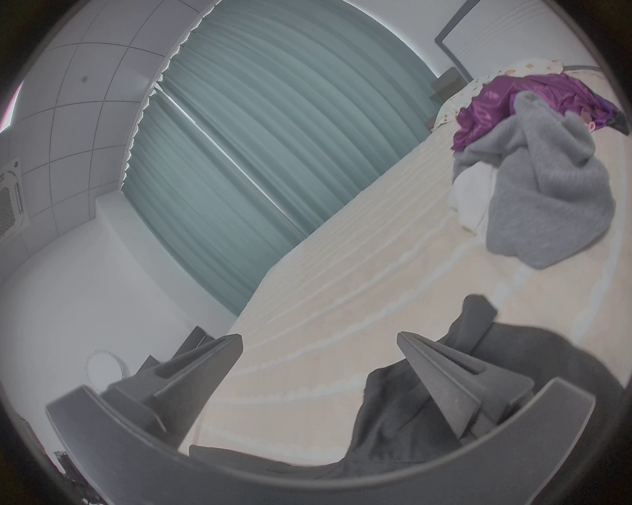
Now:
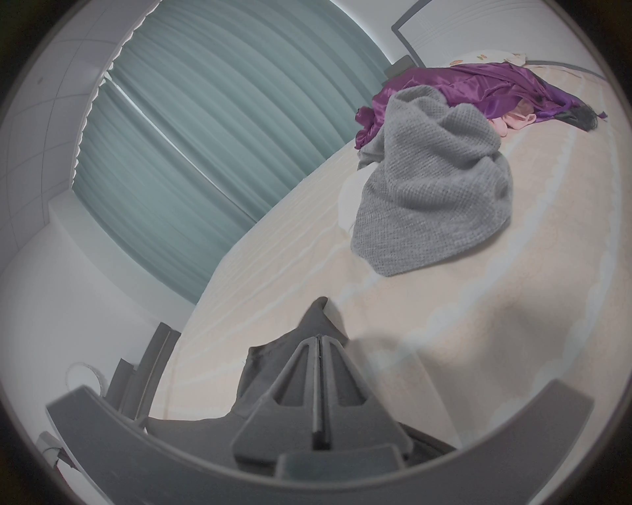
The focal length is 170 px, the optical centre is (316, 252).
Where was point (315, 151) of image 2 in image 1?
[368, 166]
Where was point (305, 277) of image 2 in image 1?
[427, 281]
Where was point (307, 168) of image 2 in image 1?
[361, 183]
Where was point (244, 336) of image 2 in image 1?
[335, 355]
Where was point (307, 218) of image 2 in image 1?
[394, 224]
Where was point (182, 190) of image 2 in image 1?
[234, 200]
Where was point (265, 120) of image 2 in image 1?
[319, 135]
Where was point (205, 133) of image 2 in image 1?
[259, 146]
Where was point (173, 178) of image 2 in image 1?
[226, 188]
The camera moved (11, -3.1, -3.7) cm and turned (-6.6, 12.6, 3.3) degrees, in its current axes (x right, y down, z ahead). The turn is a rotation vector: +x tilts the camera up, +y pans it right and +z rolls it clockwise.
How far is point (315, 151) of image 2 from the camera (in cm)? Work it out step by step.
Match in image 1: (368, 166)
Lens distortion: too large to triangulate
Depth by eye ≈ 120.1 cm
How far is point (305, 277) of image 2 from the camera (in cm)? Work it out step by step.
Match in image 1: (427, 281)
Lens distortion: too large to triangulate
Depth by eye ≈ 25.2 cm
